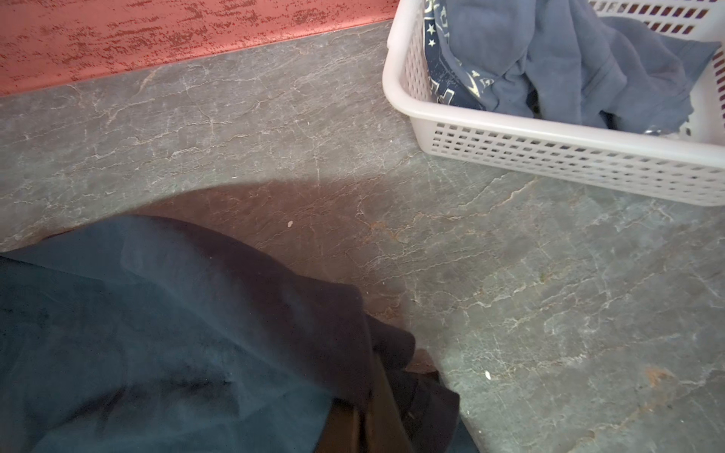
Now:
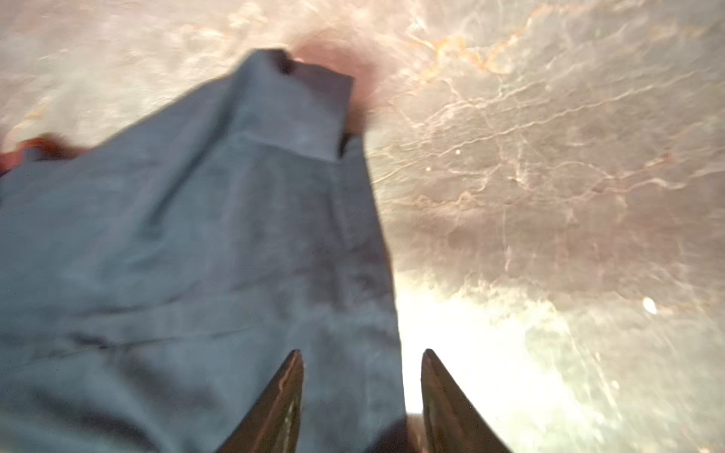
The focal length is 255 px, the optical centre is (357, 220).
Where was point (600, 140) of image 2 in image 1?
[452, 281]
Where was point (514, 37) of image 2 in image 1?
[408, 226]
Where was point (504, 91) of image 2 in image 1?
[405, 251]
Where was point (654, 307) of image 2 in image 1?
[490, 376]
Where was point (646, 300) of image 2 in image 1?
[486, 372]
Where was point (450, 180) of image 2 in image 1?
[380, 300]
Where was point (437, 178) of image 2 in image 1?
[372, 298]
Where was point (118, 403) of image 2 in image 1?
out of view
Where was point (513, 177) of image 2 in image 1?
[413, 299]
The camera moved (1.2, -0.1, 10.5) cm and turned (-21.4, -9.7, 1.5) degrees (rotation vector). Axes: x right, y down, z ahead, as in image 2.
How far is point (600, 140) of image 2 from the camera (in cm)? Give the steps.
Match in image 1: (452, 281)
Lens distortion: small
Corrected for the turn = (452, 281) rotated by (21.4, 9.7, -1.5) degrees = (504, 182)
Shift in x = 504 − 600 = -96 px
Pixels from centre = 504 − 357 = 147 px
Depth = (focal length × move right − pixels from centre × move ahead) / shift = (255 × 1.2 − 147 × 10.5) / (-96) = (306 − 1543.5) / (-96) = -1237.5 / (-96) = 12.9 cm
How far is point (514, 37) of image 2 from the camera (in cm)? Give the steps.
Match in image 1: (408, 226)
Lens distortion: small, but non-square pixels can throw off triangulation
Depth ≈ 13.7 cm
